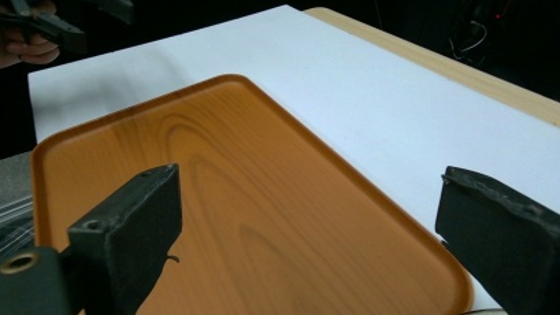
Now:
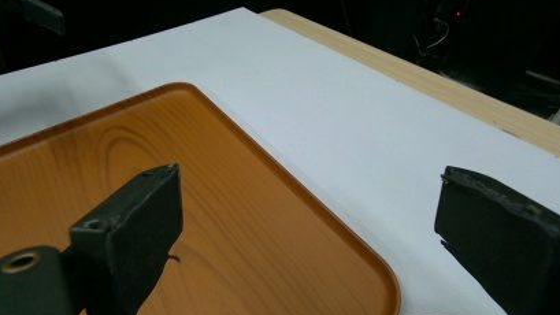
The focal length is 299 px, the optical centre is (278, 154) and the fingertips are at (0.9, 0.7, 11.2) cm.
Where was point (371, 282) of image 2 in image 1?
[438, 273]
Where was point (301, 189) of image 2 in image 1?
[361, 179]
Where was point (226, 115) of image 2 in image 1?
[281, 106]
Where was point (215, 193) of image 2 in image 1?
[274, 179]
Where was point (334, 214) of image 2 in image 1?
[396, 203]
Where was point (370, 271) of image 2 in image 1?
[436, 262]
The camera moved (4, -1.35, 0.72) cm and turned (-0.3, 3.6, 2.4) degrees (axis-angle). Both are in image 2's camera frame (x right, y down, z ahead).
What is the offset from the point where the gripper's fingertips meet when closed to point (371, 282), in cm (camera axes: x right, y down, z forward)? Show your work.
Match in image 1: (438, 273)
Lens distortion: small
Corrected for the turn = (438, 273) rotated by (0.3, -3.6, -2.4) degrees = (419, 261)
Disparity in x = 419 − 371 = 48 px
Pixels from centre = 419 − 278 = 141 px
Depth = (focal length × move right − pixels from centre × move ahead) / disparity = (299 × 4 − 141 × 0.72) / 48 = (1196 − 101.52) / 48 = 1094.48 / 48 = 22.8 cm
Right of the camera = (x − centre x) × depth / focal length = (371 − 278) × 22.8 / 299 = 7.1 cm
Down from the camera = (y − centre y) × depth / focal length = (282 − 154) × 22.8 / 299 = 9.8 cm
Offset = (right, down, depth) − fingertips = (7.1, 9.8, 22.8) − (0.9, 0.7, 11.2) = (6.2, 9.1, 11.6) cm
Between the fingers? no
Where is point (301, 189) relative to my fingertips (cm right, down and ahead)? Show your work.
Match in image 1: (361, 179)
Lens distortion: small
Corrected for the turn = (361, 179) rotated by (0.3, -3.6, -2.4) degrees = (342, 174)
Disparity in x = 342 − 301 = 41 px
Pixels from centre = 342 − 278 = 64 px
Depth = (focal length × move right − pixels from centre × move ahead) / disparity = (299 × 4 − 64 × 0.72) / 41 = (1196 − 46.08) / 41 = 1149.92 / 41 = 28.0 cm
Right of the camera = (x − centre x) × depth / focal length = (301 − 278) × 28.0 / 299 = 2.2 cm
Down from the camera = (y − centre y) × depth / focal length = (189 − 154) × 28.0 / 299 = 3.3 cm
Offset = (right, down, depth) − fingertips = (2.2, 3.3, 28.0) − (0.9, 0.7, 11.2) = (1.3, 2.6, 16.8) cm
Between the fingers? no
